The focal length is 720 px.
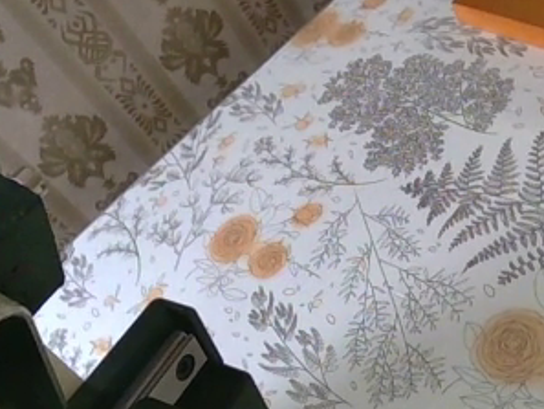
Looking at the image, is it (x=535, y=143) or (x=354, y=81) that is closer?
(x=535, y=143)

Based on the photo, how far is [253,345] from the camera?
1.361 feet

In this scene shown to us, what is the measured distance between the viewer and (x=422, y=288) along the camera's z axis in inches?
14.89

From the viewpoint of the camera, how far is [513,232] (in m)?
0.37

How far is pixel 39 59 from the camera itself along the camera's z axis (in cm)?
61.1

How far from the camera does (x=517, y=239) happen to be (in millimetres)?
367

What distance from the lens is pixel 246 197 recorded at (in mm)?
510

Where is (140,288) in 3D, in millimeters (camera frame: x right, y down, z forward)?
(-91, 59, 504)

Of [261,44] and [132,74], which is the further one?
[261,44]

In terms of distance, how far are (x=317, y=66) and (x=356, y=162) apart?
12.9 cm

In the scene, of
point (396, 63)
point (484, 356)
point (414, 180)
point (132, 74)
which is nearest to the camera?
point (484, 356)

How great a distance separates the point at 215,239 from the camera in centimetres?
49.7

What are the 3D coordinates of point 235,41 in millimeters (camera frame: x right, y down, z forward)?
(-33, -151, 691)

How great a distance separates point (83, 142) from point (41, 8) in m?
0.12

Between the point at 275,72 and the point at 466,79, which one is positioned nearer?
the point at 466,79

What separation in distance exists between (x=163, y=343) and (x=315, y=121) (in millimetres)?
387

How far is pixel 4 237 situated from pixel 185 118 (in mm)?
604

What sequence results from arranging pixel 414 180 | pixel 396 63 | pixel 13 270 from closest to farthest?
pixel 13 270 → pixel 414 180 → pixel 396 63

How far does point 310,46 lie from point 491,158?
23.2cm

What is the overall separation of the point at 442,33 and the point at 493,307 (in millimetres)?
244

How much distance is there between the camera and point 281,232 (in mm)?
468

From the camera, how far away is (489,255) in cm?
37.0

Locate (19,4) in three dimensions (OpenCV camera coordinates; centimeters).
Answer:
(-19.5, -15.4, 58.9)
